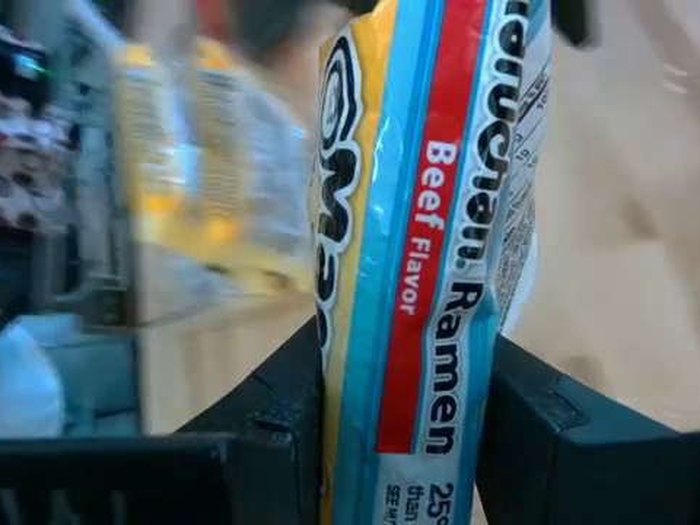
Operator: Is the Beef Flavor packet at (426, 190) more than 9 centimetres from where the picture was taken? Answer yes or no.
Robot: no
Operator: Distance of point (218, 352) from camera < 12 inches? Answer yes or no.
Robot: no
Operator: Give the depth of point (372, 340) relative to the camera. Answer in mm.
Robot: Point (372, 340) has a depth from the camera of 68 millimetres.
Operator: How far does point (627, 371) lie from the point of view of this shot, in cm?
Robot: In camera coordinates, point (627, 371) has a depth of 21.8 centimetres.
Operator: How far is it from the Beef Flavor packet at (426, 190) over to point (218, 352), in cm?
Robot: The Euclidean distance from the Beef Flavor packet at (426, 190) to point (218, 352) measures 37.5 centimetres.
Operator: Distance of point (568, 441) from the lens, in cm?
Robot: Point (568, 441) is at a depth of 5.8 centimetres.
